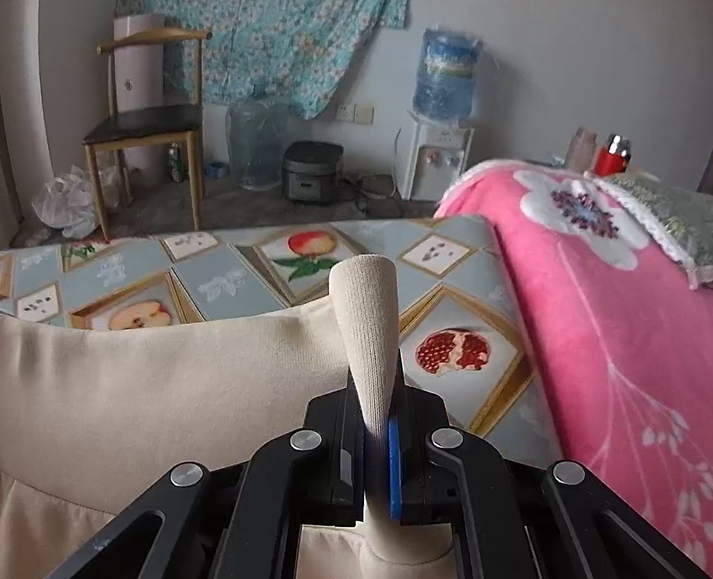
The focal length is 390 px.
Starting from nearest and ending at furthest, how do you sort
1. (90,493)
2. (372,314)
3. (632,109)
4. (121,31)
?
(372,314)
(90,493)
(121,31)
(632,109)

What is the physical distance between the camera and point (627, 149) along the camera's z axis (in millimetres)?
694

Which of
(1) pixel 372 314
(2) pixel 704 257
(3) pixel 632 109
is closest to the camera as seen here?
(1) pixel 372 314

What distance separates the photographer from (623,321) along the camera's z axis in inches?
12.83

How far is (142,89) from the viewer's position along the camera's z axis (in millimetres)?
1299

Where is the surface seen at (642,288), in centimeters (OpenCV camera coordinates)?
(34.2, 0.4, 37.5)

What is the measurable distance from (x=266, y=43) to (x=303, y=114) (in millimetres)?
376

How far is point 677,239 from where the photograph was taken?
0.425m

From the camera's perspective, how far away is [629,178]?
1.794 ft

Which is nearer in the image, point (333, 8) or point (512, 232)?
point (512, 232)

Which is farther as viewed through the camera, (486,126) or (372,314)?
(486,126)

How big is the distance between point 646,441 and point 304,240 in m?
0.410

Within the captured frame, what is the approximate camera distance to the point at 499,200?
51.3cm

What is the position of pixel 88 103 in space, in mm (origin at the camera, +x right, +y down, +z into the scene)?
(-1170, -770, 1236)

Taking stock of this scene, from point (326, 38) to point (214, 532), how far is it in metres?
1.757

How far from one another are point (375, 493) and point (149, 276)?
1.245 ft

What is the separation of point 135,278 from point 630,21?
7.260ft

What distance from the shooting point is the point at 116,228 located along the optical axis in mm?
1282

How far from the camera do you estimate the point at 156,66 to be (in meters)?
1.310

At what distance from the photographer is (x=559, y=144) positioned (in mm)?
1666

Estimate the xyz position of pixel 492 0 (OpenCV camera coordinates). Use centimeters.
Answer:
(58.3, -126.0, 127.3)

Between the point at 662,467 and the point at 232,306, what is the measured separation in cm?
40.1
